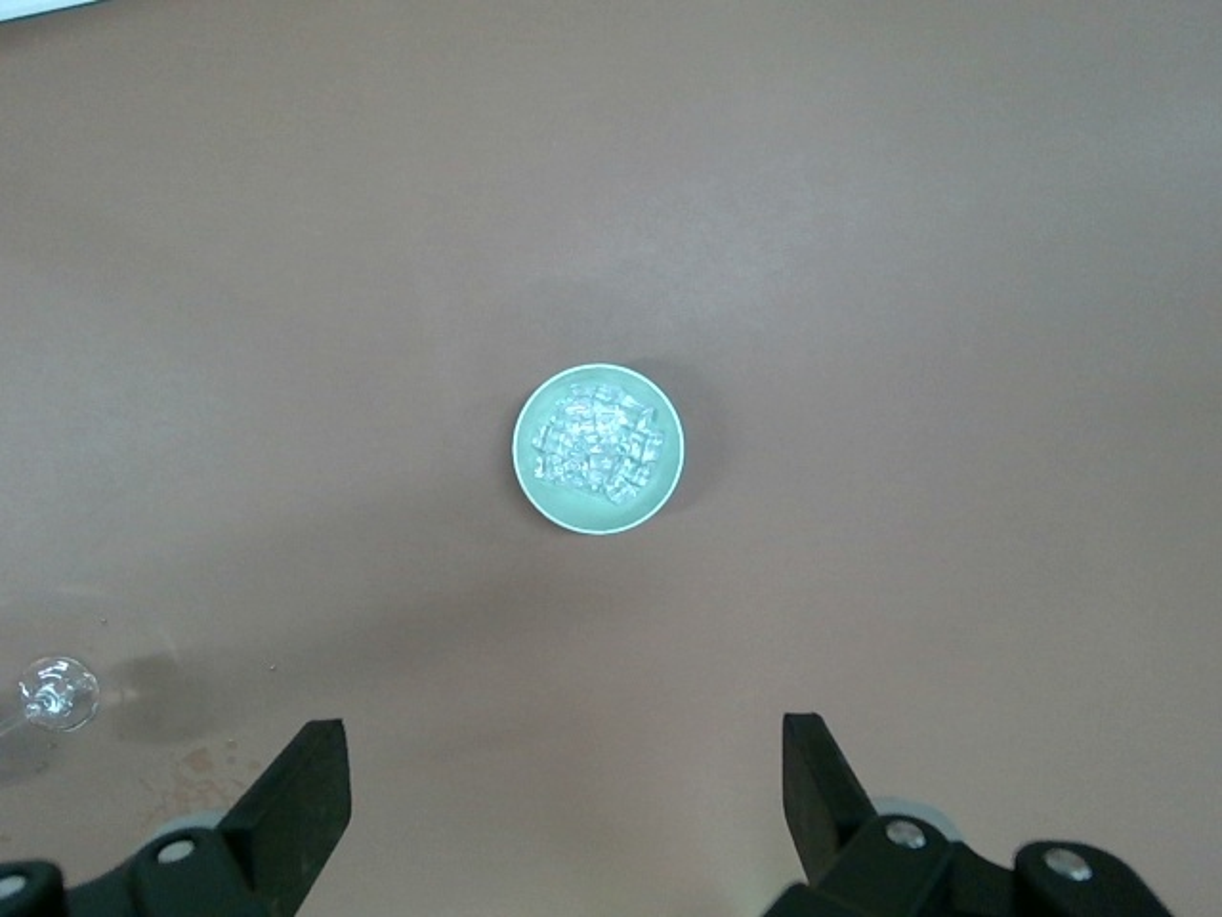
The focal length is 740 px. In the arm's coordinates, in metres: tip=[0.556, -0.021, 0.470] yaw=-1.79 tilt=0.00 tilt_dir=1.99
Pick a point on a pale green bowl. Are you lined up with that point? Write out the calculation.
Pale green bowl: pixel (587, 514)
Spot straight below the gripper: (597, 471)
Offset right in the picture ≈ -0.009 m
Offset up in the picture ≈ -0.035 m
Picture right, in the arm's axes = (cos(yaw), sin(yaw)) = (cos(-1.79), sin(-1.79)) = (-0.217, -0.976)
Picture up, in the arm's axes = (-sin(yaw), cos(yaw)) = (0.976, -0.217)
Move = offset right × picture right + offset up × picture up = -0.009 × (-0.217, -0.976) + (-0.035) × (0.976, -0.217) = (-0.032, 0.016) m
Target = tip + move = (0.556, -0.021) + (-0.032, 0.016) = (0.524, -0.005) m
Length of the move = √((-0.032)² + 0.016²) = 0.036 m
Lined up (within 0.02 m)? 0.036 ≥ 0.02, so no
